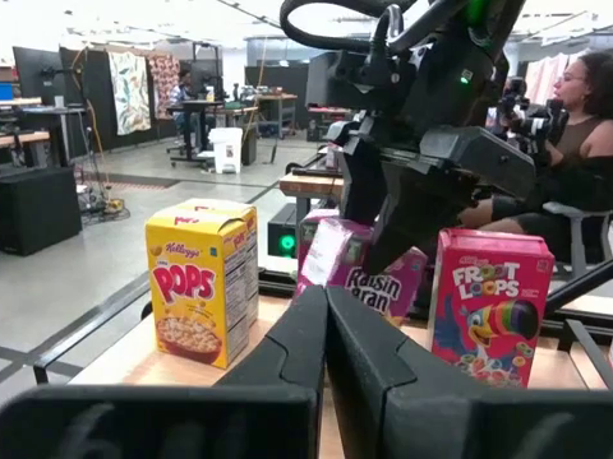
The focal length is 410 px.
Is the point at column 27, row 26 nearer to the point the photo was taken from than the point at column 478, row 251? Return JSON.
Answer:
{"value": false}
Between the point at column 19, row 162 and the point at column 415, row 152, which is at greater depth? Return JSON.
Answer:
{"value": "point at column 19, row 162"}
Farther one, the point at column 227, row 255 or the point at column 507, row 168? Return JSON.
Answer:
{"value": "point at column 227, row 255"}
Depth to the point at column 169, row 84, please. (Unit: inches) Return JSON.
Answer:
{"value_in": 211.2}
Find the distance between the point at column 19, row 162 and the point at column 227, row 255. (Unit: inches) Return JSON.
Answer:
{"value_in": 157.8}
